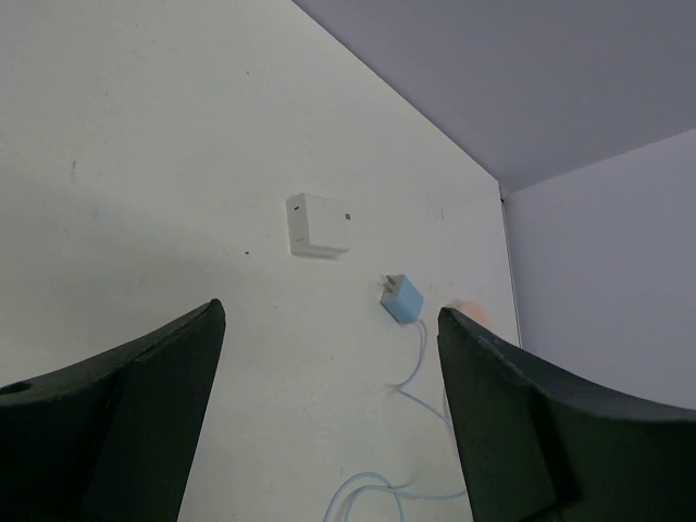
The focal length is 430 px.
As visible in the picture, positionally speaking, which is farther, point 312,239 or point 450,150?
point 450,150

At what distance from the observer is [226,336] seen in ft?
1.123

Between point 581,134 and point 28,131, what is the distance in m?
0.787

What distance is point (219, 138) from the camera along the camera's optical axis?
0.379 m

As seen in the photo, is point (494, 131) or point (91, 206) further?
point (494, 131)

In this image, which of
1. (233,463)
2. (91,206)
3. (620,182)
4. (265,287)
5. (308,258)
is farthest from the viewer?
(620,182)

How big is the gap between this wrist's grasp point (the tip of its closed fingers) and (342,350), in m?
0.293

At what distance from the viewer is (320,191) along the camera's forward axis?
1.522ft

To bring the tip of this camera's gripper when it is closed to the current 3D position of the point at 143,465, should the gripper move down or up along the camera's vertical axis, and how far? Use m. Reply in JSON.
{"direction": "down", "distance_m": 0.027}

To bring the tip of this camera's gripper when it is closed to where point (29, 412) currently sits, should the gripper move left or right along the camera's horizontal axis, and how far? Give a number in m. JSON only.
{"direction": "left", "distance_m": 0.039}

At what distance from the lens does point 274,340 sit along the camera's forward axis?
0.376 metres

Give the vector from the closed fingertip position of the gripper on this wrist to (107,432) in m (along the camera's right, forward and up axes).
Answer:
(-0.039, -0.071, -0.014)

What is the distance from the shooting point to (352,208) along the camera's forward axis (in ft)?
1.641

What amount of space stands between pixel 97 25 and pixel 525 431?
39.0cm

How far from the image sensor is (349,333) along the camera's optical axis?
17.64 inches

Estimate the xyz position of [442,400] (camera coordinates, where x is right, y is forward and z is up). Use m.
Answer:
(0.123, 0.548, -0.177)

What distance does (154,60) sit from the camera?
0.348 m

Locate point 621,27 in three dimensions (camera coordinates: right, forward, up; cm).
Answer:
(34.9, 53.4, 29.9)

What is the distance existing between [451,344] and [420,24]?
0.523 metres

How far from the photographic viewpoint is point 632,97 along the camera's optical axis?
25.65 inches

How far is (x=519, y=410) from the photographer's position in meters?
0.080

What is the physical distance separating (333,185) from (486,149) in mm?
428

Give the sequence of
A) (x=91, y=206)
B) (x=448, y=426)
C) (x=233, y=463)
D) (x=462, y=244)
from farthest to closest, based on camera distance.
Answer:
(x=462, y=244)
(x=448, y=426)
(x=233, y=463)
(x=91, y=206)

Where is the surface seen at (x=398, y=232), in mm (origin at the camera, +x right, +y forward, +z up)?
(69, 561, 42)

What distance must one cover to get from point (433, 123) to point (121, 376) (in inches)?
27.87

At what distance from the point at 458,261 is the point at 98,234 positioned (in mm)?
512

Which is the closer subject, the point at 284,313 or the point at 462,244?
the point at 284,313
